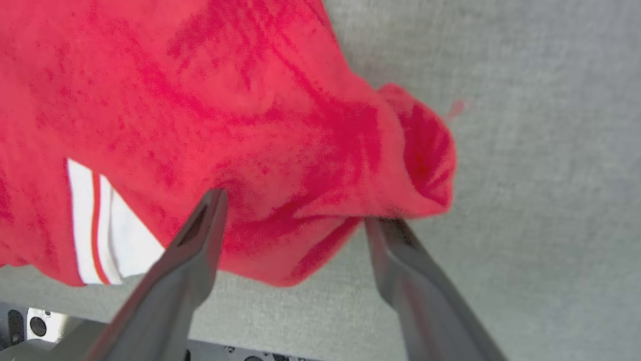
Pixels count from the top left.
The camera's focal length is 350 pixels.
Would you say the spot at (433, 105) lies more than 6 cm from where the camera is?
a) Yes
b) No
a) Yes
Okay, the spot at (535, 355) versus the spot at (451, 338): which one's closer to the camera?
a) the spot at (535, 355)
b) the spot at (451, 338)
b) the spot at (451, 338)
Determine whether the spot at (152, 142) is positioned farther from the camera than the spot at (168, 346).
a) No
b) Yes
b) Yes
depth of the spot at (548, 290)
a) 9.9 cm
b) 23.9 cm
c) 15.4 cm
c) 15.4 cm
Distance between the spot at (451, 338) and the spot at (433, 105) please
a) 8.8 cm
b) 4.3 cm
a) 8.8 cm
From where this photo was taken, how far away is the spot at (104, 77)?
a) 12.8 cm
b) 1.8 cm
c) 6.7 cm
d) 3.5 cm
a) 12.8 cm
